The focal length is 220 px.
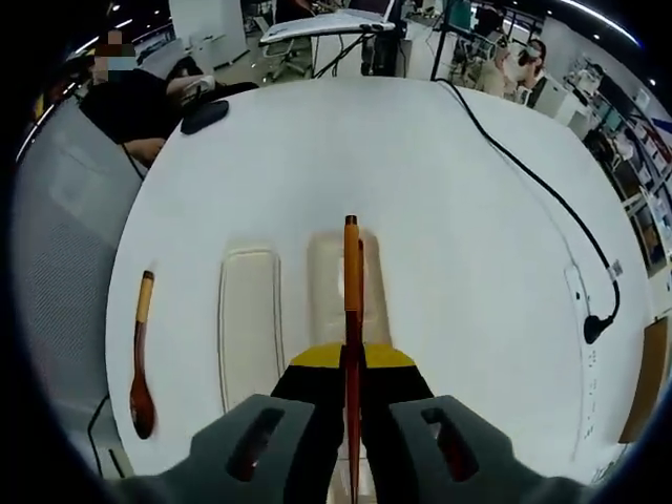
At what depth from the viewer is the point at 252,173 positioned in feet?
0.74

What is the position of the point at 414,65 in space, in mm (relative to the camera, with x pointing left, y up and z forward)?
(-522, 1407, 1258)

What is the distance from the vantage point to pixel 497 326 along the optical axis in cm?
14.8

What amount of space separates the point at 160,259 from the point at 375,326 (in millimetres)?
226

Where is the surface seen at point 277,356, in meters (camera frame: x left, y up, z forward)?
(0.050, -0.081, 0.141)

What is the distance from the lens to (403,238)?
0.612 ft

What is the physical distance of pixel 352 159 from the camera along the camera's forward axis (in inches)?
9.15

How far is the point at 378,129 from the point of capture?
0.856 ft

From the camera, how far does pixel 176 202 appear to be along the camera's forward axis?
0.21 m

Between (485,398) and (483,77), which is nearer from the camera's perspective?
(485,398)

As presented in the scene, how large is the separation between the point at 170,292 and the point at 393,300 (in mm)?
205

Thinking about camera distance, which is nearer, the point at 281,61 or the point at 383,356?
the point at 383,356

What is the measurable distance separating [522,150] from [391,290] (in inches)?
13.59

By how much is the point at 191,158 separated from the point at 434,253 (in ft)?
1.11

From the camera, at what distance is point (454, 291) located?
0.16 m

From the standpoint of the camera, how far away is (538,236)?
188 mm

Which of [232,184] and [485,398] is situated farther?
[232,184]

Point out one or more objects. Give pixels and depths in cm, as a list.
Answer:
- case (320, 284): 16.4 cm
